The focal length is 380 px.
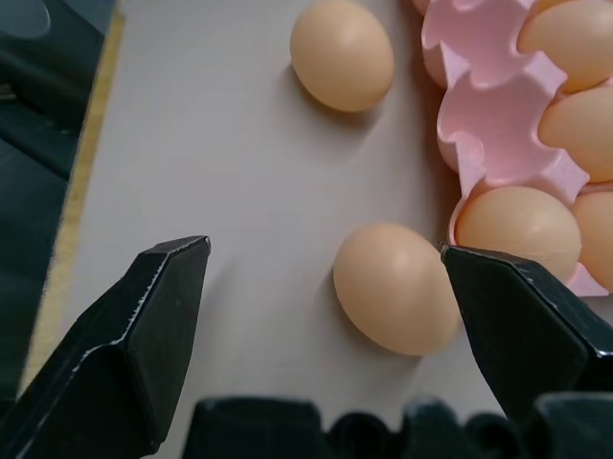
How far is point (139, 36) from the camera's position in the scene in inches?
6.66

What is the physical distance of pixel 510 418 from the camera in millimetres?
73

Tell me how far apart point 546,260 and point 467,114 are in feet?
0.229

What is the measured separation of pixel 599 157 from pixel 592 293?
54 millimetres

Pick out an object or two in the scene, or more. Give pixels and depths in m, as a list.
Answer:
- corner egg (397, 288): 0.117 m

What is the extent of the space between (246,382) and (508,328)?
8.4cm

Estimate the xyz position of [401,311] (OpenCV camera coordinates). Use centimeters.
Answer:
(3.1, 2.6, 11.7)

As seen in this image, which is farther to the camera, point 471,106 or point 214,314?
point 471,106

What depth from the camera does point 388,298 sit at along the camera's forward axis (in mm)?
117

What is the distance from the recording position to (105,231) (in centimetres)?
13.5

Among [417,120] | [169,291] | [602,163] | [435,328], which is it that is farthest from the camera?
[417,120]

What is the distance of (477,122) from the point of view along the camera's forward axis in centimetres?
16.2

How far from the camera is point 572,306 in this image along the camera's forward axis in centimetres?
6.3

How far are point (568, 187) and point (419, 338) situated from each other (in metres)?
0.089

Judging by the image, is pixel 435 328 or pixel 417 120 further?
pixel 417 120

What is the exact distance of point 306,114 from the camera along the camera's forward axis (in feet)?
0.554

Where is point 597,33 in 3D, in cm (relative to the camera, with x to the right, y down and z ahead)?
(12.6, -8.3, 16.0)

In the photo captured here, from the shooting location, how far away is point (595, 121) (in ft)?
0.488
